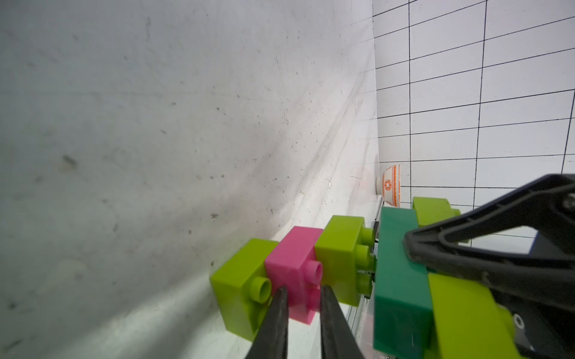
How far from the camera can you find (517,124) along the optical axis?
494 mm

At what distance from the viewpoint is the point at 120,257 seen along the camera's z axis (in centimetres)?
6.2

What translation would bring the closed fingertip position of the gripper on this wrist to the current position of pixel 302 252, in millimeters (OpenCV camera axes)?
(4, -18, 0)

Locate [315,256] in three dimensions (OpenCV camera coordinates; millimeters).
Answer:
(11, 36, 101)

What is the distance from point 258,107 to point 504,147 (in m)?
0.691

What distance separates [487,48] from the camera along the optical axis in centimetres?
48.6

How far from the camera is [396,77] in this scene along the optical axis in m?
0.594

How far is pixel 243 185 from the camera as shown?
110 millimetres

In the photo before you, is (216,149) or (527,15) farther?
(527,15)

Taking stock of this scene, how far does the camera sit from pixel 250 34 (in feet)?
0.374

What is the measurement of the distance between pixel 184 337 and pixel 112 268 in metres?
0.041

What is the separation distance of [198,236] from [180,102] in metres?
0.052

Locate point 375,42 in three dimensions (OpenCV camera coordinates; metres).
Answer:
(0.243, -0.381, 0.597)

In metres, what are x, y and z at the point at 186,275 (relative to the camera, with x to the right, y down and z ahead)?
(-0.043, 0.036, 0.082)

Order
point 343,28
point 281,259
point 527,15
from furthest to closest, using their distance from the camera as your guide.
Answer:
point 527,15
point 343,28
point 281,259

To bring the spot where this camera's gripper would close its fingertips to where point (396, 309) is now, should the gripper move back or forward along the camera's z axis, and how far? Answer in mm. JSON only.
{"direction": "back", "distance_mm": 23}

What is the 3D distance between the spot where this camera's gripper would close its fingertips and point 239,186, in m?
0.057

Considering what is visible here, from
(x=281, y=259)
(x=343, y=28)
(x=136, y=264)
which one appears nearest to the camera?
(x=136, y=264)

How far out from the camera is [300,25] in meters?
0.168

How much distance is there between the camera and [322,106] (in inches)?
8.36

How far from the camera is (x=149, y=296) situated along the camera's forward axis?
0.229 feet

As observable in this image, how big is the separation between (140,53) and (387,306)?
0.119 metres

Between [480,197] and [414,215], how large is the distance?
2.101 feet

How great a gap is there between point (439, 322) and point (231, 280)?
7.6cm

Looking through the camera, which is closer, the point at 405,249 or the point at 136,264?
the point at 136,264

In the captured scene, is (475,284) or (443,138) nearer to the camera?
(475,284)

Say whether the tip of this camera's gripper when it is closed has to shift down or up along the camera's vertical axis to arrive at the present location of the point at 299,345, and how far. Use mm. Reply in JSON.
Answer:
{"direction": "down", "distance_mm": 82}
